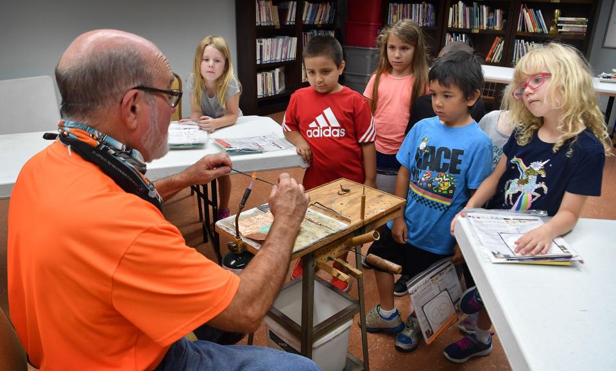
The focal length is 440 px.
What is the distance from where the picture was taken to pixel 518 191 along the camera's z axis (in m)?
1.53

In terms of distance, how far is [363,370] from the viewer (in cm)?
166

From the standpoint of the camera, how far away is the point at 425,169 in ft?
5.81

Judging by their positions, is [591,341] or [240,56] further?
[240,56]

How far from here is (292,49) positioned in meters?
5.60

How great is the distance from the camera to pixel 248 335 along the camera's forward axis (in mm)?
1943

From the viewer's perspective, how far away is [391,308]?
77.9 inches

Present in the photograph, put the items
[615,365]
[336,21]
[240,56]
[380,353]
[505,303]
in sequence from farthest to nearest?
[336,21], [240,56], [380,353], [505,303], [615,365]

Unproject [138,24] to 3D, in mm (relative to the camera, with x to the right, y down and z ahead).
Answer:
(-1704, -1620, 4383)

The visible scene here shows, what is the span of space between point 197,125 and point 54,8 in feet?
7.95

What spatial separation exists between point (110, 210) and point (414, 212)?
129 cm

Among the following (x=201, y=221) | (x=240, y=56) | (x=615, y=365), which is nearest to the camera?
(x=615, y=365)

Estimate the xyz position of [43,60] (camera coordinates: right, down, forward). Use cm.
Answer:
(-239, -113, 394)

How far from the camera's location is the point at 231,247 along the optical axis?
1334 millimetres

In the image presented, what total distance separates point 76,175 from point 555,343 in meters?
1.05

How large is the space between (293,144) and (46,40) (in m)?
2.97

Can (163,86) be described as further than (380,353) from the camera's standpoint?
No

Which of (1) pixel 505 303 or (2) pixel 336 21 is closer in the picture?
(1) pixel 505 303

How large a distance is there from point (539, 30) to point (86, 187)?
19.7ft

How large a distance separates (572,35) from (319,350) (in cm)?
559

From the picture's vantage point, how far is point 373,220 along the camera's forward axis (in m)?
1.48

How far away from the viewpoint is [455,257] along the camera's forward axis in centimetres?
175

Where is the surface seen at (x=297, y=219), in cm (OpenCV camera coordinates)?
(-3, 10, 122)
